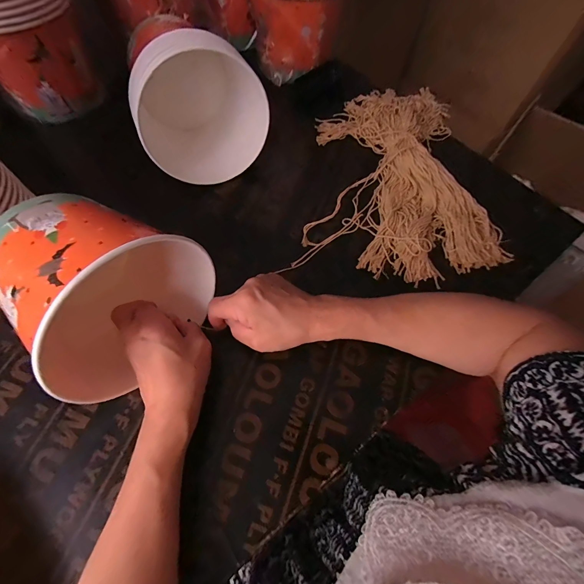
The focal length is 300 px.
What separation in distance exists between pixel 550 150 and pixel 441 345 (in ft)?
2.96

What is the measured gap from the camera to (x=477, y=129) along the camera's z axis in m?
1.06

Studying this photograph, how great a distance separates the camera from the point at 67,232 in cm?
23.4

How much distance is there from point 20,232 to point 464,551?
0.40 metres

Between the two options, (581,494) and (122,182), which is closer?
(581,494)

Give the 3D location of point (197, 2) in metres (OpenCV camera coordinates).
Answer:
(-0.164, -0.503, 0.525)

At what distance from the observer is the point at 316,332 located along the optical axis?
0.30 m

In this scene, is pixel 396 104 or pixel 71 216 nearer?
pixel 71 216

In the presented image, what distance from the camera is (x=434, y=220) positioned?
428mm

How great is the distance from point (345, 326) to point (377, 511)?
0.517ft

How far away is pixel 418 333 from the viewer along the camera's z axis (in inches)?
11.77

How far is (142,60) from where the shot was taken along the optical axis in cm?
34.6

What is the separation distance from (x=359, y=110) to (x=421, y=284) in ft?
1.14

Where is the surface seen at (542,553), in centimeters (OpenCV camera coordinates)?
(14.2, 14.9, 17.2)

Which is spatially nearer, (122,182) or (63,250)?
(63,250)

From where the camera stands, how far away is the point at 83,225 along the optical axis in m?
0.24

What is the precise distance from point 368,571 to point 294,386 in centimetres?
15.7

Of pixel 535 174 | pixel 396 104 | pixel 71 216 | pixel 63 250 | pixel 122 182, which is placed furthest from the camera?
pixel 535 174

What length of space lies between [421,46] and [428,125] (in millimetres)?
840

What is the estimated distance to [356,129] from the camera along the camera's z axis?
51.5 cm

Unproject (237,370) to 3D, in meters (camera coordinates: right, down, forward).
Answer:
(-0.060, 0.086, 0.332)

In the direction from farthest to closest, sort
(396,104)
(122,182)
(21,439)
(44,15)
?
(122,182), (396,104), (44,15), (21,439)

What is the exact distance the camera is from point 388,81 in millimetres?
1315
